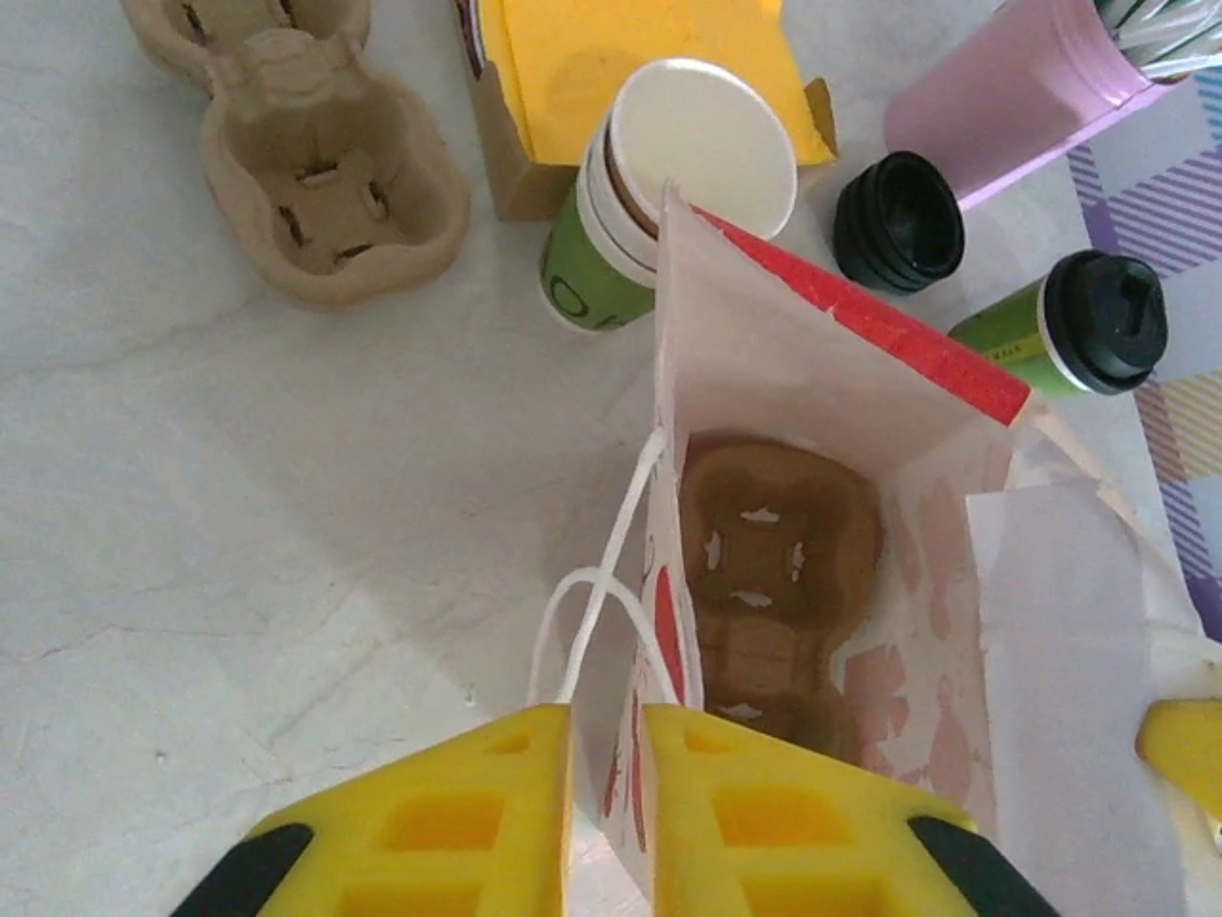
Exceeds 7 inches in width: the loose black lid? nope
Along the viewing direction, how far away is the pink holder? 18.0 inches
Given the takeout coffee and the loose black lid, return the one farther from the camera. the loose black lid
